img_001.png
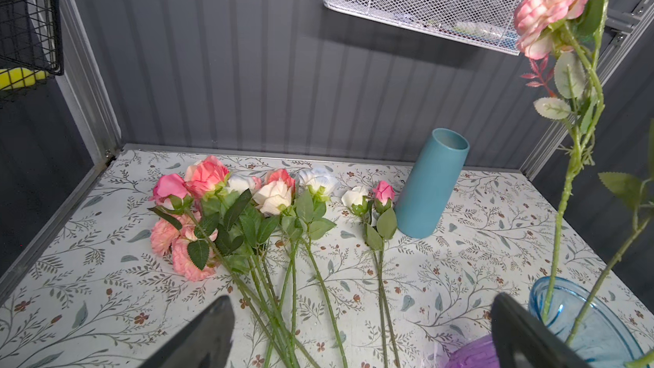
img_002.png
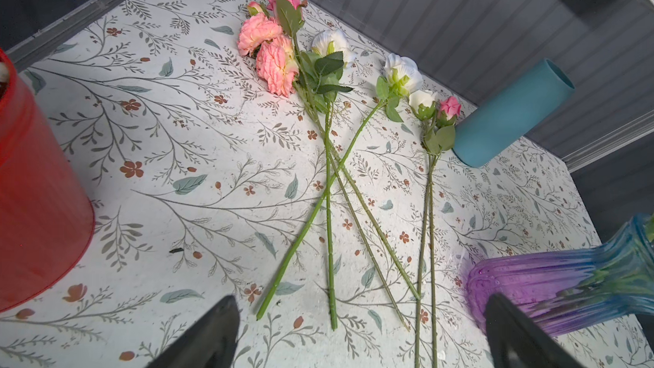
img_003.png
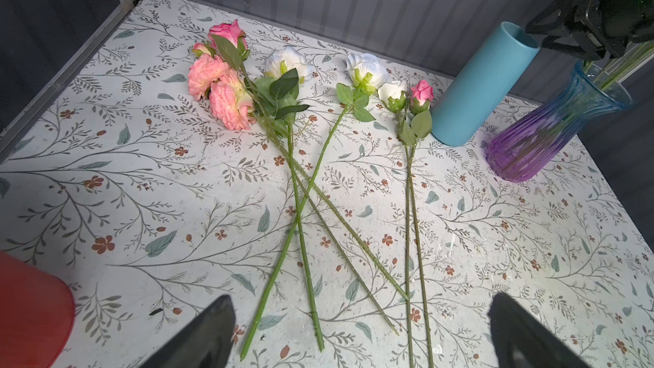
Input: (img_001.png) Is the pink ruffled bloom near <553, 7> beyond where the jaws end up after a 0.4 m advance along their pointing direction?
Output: no
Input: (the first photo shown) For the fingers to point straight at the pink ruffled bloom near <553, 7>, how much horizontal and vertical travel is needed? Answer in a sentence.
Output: Correction is 0.166 m right and 0.097 m up.
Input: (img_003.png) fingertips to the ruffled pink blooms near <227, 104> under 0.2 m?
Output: no
